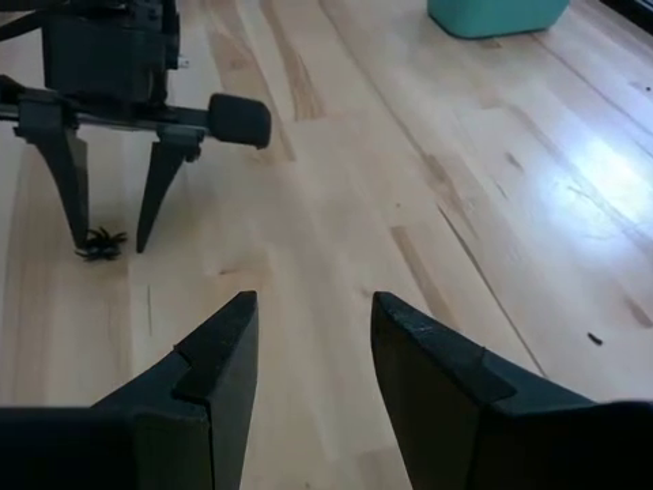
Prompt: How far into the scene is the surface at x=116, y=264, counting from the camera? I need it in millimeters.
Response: 274

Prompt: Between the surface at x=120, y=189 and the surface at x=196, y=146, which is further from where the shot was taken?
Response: surface at x=120, y=189

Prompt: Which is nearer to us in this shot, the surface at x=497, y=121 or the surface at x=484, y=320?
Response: surface at x=484, y=320

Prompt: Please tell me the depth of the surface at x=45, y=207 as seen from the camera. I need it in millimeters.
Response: 296

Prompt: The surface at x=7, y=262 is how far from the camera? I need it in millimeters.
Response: 266

